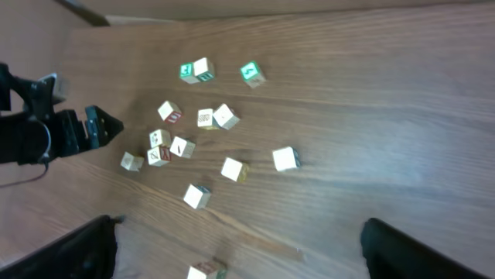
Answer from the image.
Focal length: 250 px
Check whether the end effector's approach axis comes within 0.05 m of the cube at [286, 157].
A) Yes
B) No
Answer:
B
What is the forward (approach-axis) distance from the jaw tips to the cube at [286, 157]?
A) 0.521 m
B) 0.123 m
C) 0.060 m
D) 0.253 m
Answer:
D
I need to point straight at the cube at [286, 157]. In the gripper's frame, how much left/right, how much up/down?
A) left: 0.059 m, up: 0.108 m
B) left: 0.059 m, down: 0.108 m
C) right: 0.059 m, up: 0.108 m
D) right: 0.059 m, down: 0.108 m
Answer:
D
